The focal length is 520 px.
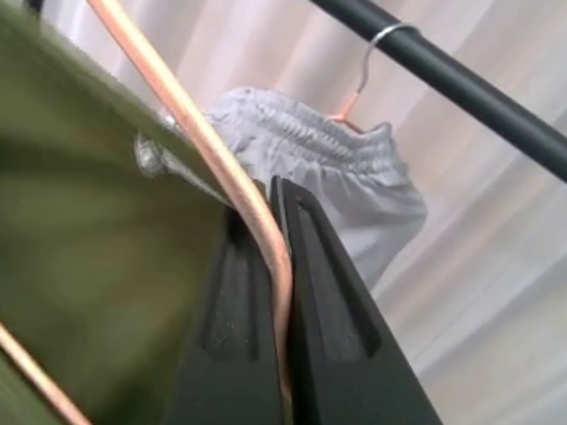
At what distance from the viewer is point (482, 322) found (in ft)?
3.549

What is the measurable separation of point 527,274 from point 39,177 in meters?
0.974

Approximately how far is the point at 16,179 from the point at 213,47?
0.922 meters

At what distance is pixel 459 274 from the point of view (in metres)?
1.053

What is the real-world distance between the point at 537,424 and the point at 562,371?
0.499 feet

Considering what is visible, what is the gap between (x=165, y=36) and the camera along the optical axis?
1101 millimetres

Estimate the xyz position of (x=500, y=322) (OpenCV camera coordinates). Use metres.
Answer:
(0.421, 0.217, 1.065)

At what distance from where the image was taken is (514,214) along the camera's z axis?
0.959 m

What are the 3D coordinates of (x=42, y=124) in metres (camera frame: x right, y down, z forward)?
(-0.095, -0.035, 0.194)

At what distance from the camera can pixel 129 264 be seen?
7.64 inches

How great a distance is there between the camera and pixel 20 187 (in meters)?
0.204

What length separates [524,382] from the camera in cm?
109.7

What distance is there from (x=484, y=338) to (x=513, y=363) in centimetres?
7.2

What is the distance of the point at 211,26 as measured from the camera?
104.5 centimetres

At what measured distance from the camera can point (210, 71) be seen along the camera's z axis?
1096mm

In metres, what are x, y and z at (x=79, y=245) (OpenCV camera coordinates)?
(-0.081, 0.013, 0.198)
